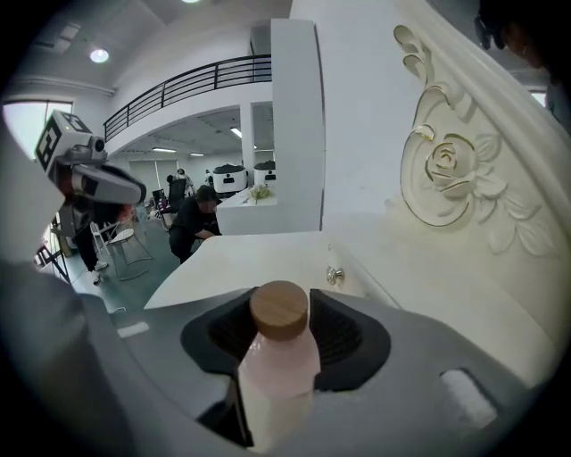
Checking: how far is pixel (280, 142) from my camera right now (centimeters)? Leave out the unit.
58.8
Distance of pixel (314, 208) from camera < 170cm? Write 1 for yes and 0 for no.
1
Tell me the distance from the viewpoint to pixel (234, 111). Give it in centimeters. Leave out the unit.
238.5
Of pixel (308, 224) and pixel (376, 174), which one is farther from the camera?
pixel (308, 224)
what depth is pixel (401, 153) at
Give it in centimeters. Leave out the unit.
16.3
